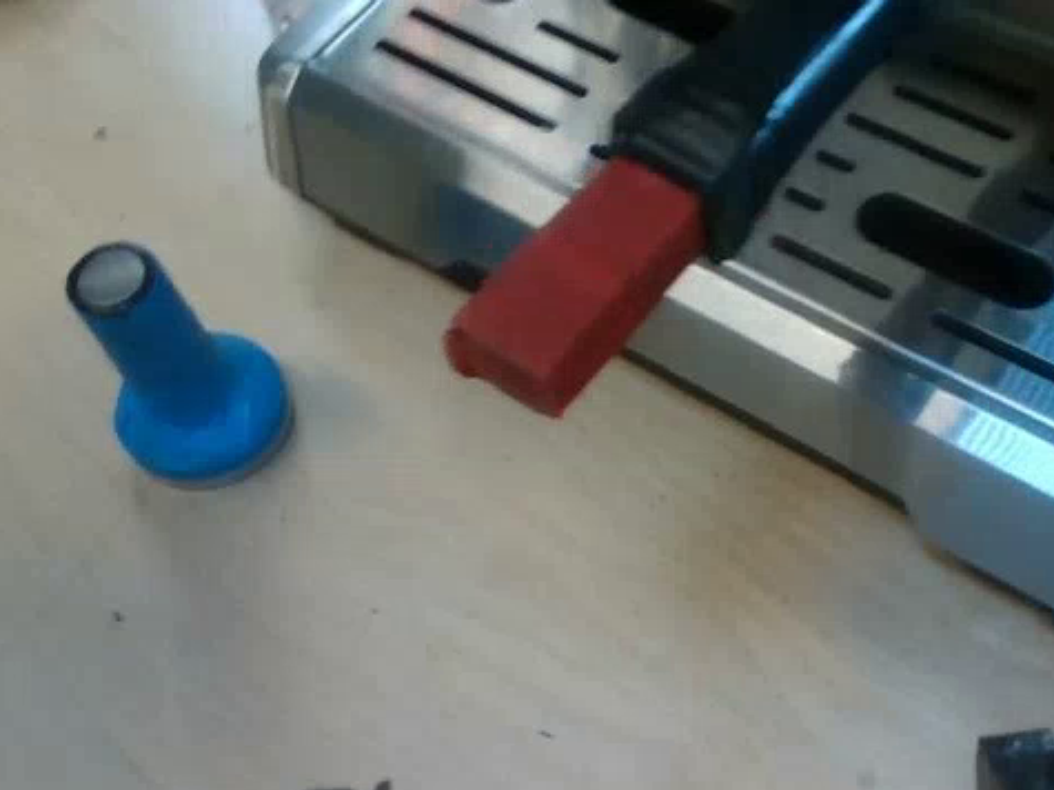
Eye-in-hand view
Prompt: Okay, and how long is the blue tamper?
a: 11.7 inches
b: 4.6 inches
c: 2.9 inches
d: 7.3 inches
Response: c

Prompt: Find the distance between the blue tamper and the camera.
a: 21.2 inches
b: 14.8 inches
c: 10.3 inches
Response: b

